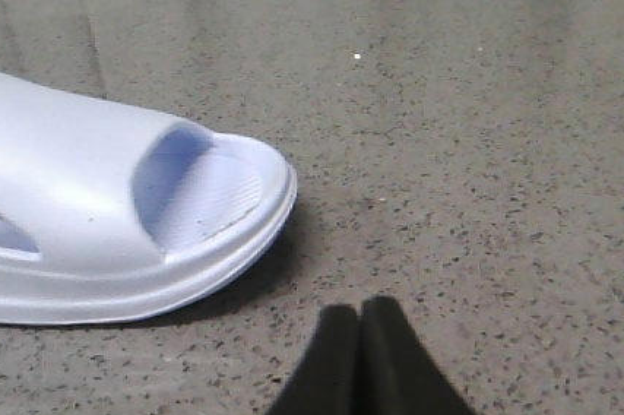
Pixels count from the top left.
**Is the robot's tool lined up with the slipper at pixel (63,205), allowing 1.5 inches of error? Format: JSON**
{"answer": false}

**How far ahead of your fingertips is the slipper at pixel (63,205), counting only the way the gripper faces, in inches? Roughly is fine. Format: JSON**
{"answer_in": 4}

